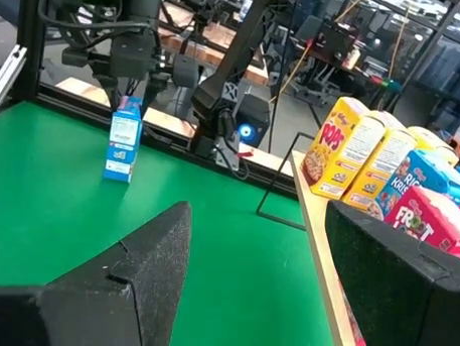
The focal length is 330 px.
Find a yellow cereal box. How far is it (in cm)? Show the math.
Location: (352, 130)
Edge pixels: (312, 190), (366, 108)
Size in pixels = √((366 - 312)² + (190 - 108)²) = 98 px
True size ≈ 13.1 cm
Depth = focal length × true size / size in pixels = 330 × 13.1 / 98 = 44.1 cm
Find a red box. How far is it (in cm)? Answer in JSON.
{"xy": [426, 215], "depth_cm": 24.3}
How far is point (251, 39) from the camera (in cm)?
58.4
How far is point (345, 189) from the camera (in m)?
0.454
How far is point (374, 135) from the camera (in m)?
0.414
